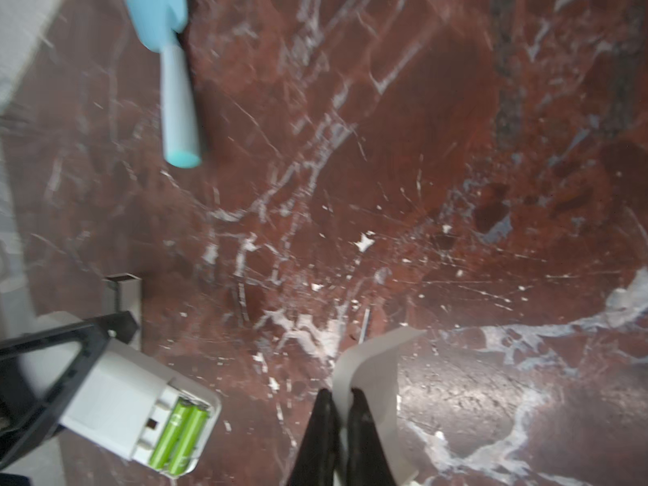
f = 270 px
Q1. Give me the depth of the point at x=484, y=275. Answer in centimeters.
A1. 14.5cm

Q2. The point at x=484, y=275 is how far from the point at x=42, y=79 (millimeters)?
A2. 635mm

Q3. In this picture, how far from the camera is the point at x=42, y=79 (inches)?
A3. 17.1in

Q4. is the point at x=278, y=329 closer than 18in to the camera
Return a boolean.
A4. True

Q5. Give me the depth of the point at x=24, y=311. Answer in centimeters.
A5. 60.0cm

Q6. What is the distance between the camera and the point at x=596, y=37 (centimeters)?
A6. 11.6cm

